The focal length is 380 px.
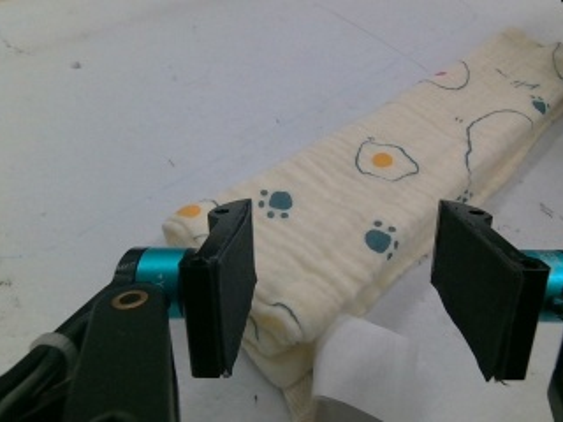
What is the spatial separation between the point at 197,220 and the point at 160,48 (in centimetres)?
16.4

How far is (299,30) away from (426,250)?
0.20 m

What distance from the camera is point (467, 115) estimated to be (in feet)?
0.69

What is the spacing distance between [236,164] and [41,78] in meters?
0.13

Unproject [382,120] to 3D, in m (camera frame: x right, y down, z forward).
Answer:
(0.053, -0.048, 0.197)

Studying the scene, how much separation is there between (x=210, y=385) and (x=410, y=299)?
8.8 centimetres

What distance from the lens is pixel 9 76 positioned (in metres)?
0.23

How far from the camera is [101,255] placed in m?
0.16

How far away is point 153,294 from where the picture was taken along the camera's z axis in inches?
2.76

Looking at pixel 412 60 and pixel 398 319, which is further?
pixel 412 60

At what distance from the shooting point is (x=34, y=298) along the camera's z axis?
152mm

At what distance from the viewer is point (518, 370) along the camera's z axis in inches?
2.73

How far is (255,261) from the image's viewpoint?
0.14 meters

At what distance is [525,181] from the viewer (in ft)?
0.69

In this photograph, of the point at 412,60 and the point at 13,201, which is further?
the point at 412,60

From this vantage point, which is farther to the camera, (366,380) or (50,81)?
(50,81)

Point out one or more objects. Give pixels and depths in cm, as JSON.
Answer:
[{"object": "white label", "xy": [349, 364], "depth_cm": 12.1}]

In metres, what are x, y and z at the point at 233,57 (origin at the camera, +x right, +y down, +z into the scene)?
(-0.032, -0.104, 0.260)
